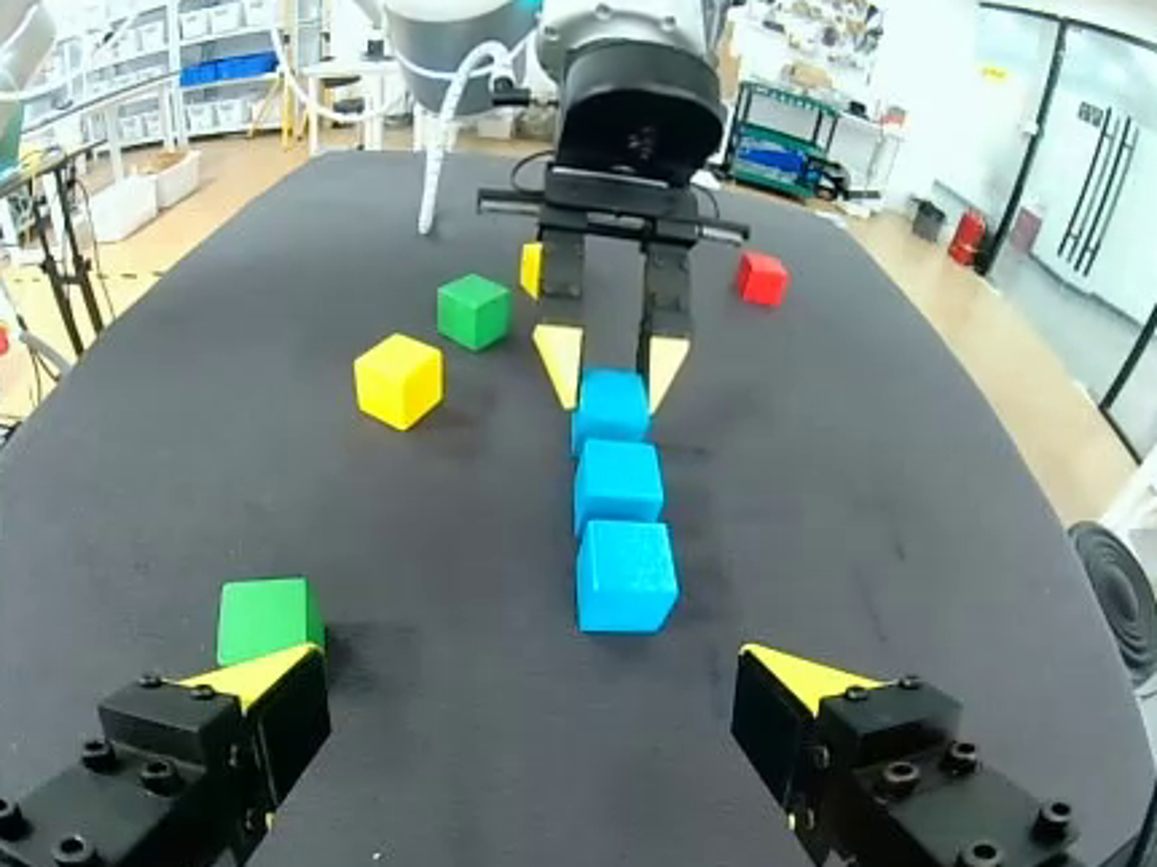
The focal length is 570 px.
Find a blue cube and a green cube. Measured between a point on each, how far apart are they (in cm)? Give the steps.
Blue cube: at (626, 575), depth: about 18.6 cm
Green cube: at (471, 301), depth: about 30.2 cm
Difference across the image: about 14.2 cm
Depth difference = 30.2 - 18.6 = 11.6 cm
Straight-line distance = sqrt(difference across the image^2 + depth difference^2) = sqrt(14.2^2 + 11.6^2) = 18.3 cm
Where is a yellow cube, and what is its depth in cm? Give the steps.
Location: (401, 374)
Edge pixels: (355, 381), (441, 381)
Span in pixels = 441 - 355 = 86 px
Physical span: about 4.1 cm
Depth = focal length * physical span / span in pixels = 570 * 4.1 / 86 = 27.2 cm
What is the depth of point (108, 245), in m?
2.095
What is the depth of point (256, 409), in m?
0.264
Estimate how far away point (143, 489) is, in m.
0.217
